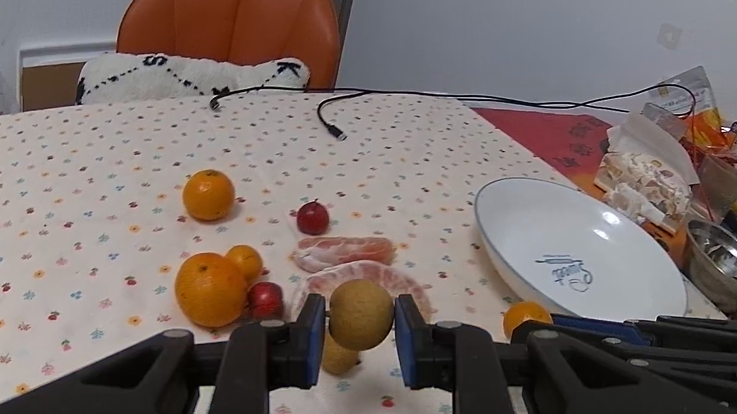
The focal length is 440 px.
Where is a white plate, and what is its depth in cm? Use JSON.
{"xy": [566, 252], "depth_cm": 37.5}
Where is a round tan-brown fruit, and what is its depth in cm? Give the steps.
Position in the image: (361, 306)
Edge pixels: (361, 279), (361, 350)
Size in the image = 350 − 279 = 71 px
Real size ≈ 2.6 cm
Distance from the camera = focal length × real size ÷ size in the image = 440 × 2.6 ÷ 71 = 16.1 cm
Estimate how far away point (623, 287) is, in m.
0.344
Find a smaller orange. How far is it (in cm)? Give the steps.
Position in the image: (246, 258)
Edge pixels: (234, 246), (259, 274)
Size in the image = √((259 − 234)² + (274 − 246)²) = 38 px
Real size ≈ 2.3 cm
Distance from the camera = focal length × real size ÷ size in the image = 440 × 2.3 ÷ 38 = 26.6 cm
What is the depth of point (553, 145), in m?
0.663
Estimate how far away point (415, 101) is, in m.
0.661
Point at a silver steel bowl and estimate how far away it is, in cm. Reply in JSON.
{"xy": [715, 244], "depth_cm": 41.5}
